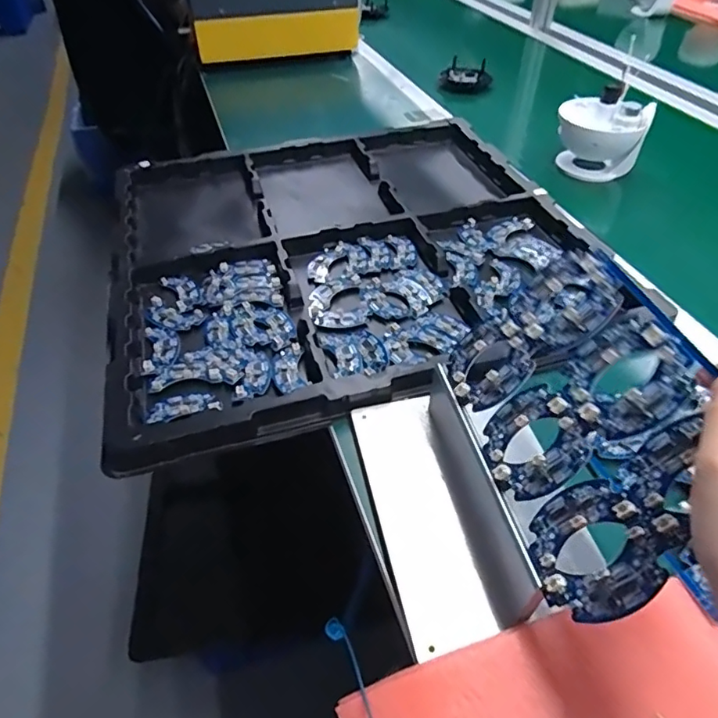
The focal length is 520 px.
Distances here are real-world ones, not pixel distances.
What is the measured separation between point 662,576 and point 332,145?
0.71 m

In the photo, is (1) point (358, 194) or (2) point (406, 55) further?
(2) point (406, 55)

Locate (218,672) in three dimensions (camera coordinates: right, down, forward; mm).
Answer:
(-252, 562, 934)

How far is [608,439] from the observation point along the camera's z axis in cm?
29.0

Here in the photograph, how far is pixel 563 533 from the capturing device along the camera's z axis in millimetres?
289

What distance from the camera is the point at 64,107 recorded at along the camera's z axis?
2.13 metres

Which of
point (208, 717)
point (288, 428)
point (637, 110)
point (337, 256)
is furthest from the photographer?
point (208, 717)

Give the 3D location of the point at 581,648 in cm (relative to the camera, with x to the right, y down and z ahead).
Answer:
(13.1, 17.1, 30.7)

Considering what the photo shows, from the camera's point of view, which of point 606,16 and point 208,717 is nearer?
point 208,717

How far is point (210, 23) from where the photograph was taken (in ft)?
3.33

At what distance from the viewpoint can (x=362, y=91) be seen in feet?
3.38

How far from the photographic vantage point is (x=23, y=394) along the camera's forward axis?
5.470 feet

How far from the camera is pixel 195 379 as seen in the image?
1.559 ft

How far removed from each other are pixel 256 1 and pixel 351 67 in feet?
0.71

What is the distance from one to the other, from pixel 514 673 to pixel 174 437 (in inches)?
11.33

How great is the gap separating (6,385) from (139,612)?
0.92 meters

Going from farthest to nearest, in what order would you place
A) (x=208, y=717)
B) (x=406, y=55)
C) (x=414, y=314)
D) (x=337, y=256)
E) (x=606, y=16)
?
(x=606, y=16) → (x=406, y=55) → (x=208, y=717) → (x=337, y=256) → (x=414, y=314)

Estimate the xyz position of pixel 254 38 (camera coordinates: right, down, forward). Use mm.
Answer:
(-213, -652, 1061)

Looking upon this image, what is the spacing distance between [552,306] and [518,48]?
4.210 feet

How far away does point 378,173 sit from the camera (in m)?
0.73

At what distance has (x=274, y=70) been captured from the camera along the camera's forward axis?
1083 millimetres

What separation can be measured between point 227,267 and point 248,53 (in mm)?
726
